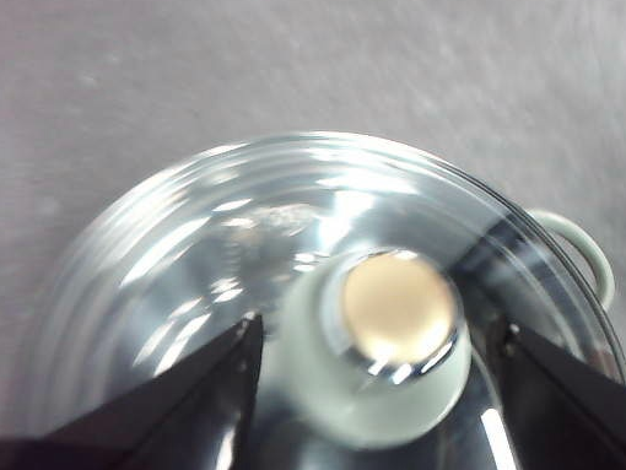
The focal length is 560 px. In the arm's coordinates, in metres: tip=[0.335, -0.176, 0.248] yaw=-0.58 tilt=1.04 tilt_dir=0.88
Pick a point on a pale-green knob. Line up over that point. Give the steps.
Pale-green knob: at (388, 346)
Spot straight below the gripper: (340, 418)
Gap right in the image ≈ 0.011 m
Gap up in the image ≈ 0.016 m
Image right, in the arm's axes = (cos(yaw), sin(yaw)) = (cos(-0.58), sin(-0.58)) = (0.836, -0.548)
Image up, in the arm's axes = (-sin(yaw), cos(yaw)) = (0.548, 0.836)
Move = gap right × image right + gap up × image up = 0.011 × (0.836, -0.548) + 0.016 × (0.548, 0.836) = (0.018, 0.007) m
New position = tip + move = (0.335, -0.176) + (0.018, 0.007) = (0.353, -0.169) m
Distance to move = √(0.018² + 0.007²) = 0.019 m
Lined up to begin with (within 0.02 m)? 0.019 < 0.02, so yes
